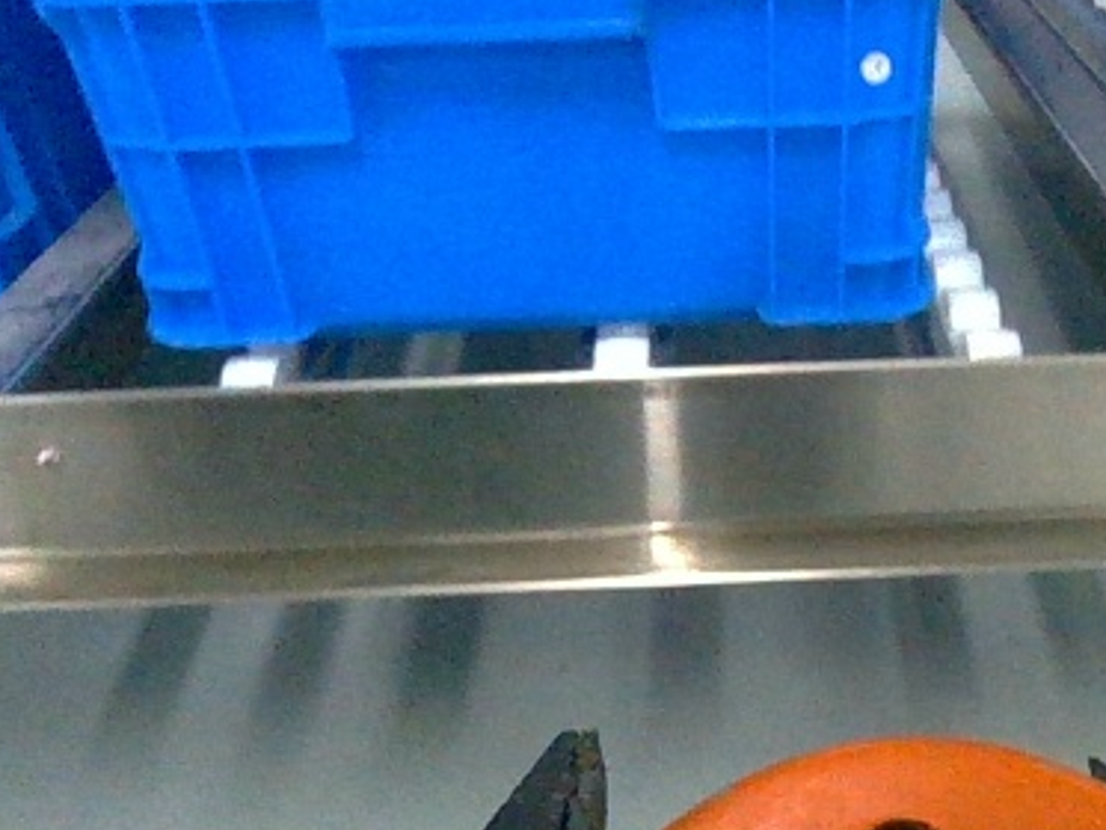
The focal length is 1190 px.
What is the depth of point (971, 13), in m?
0.796
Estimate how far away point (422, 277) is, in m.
0.462
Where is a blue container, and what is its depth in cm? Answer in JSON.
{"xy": [437, 48], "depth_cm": 40.4}
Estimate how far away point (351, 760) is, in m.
0.714
